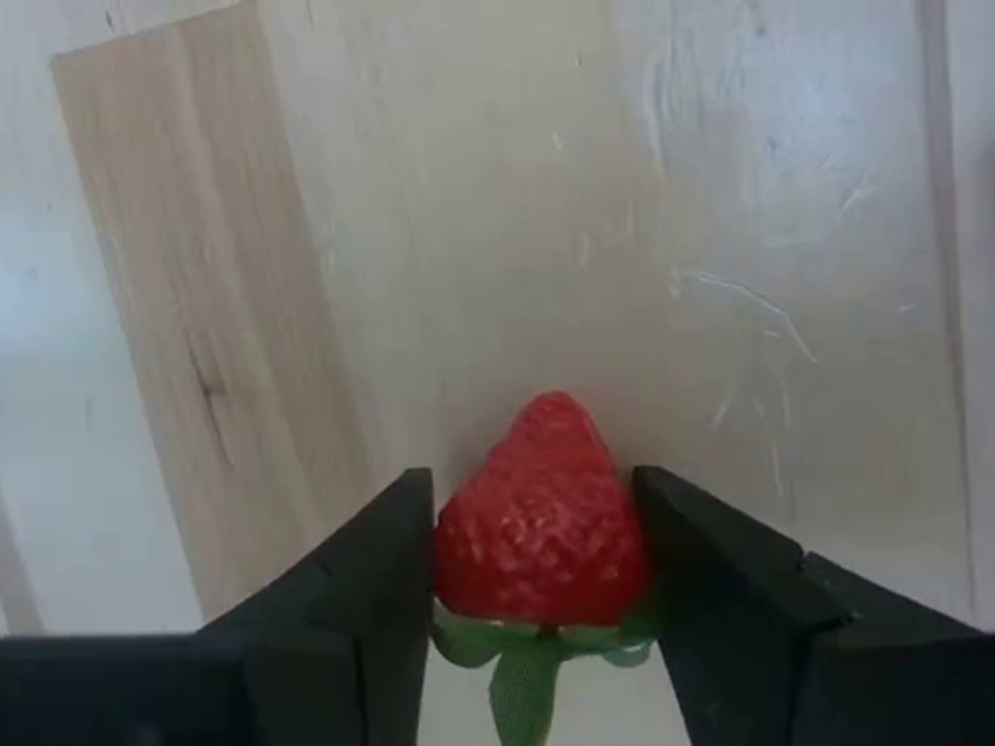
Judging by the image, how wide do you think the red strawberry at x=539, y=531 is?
26 mm
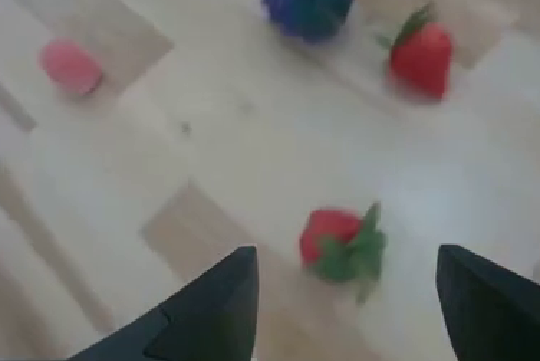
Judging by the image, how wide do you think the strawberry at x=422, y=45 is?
28 mm
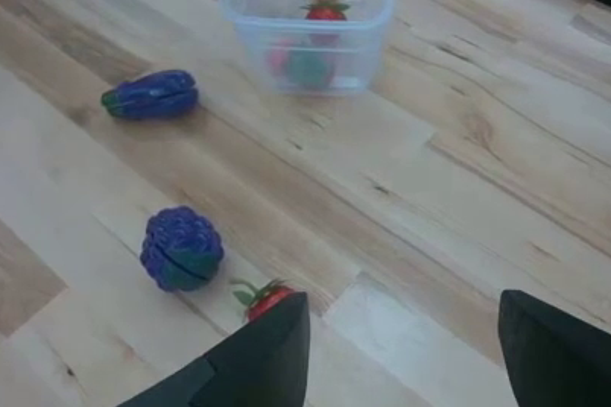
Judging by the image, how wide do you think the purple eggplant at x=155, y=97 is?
31 mm
